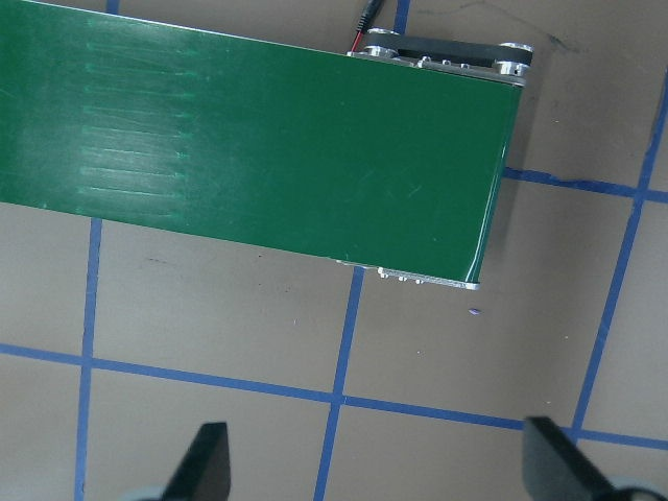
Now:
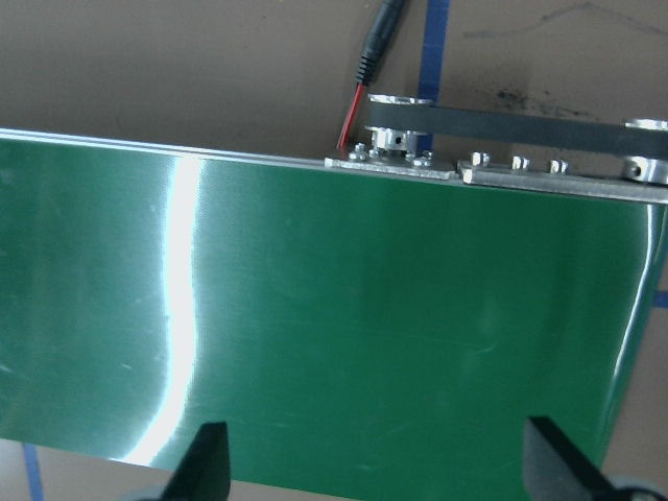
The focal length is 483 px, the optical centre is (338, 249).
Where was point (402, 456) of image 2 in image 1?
[379, 230]
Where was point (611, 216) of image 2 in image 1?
[489, 90]
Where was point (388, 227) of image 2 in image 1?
[379, 90]
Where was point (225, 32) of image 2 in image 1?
out of view
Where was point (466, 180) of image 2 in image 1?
[420, 66]
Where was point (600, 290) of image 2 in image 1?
[485, 130]
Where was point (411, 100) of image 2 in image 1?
[392, 31]
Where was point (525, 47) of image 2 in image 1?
[451, 21]
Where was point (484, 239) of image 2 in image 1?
[428, 99]
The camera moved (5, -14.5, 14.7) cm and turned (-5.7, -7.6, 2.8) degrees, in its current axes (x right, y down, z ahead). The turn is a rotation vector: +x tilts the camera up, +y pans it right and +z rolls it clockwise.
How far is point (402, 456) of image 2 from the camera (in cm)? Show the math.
Match in image 1: (379, 230)
Lens distortion: small
With the camera's turn undone = (379, 230) rotated by (5.7, 7.6, -2.8) degrees = (443, 177)
Shift in y = 177 - 456 = -279 px
Pixels from centre = 177 - 249 = -72 px
Depth = (focal length * move down - pixels from centre * move ahead) / shift = (483 * (-14.5) - (-72) * 14.7) / (-279) = (-7003.5 - (-1058.4)) / (-279) = -5945.1 / (-279) = 21.3 cm
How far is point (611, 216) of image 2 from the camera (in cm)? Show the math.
Match in image 1: (489, 90)
Lens distortion: small
With the camera's turn undone = (489, 90) rotated by (5.7, 7.6, -2.8) degrees = (561, 15)
Shift in y = 15 - 216 = -201 px
Pixels from centre = 15 - 249 = -234 px
Depth = (focal length * move down - pixels from centre * move ahead) / shift = (483 * (-14.5) - (-234) * 14.7) / (-201) = (-7003.5 - (-3439.8)) / (-201) = -3563.7 / (-201) = 17.7 cm
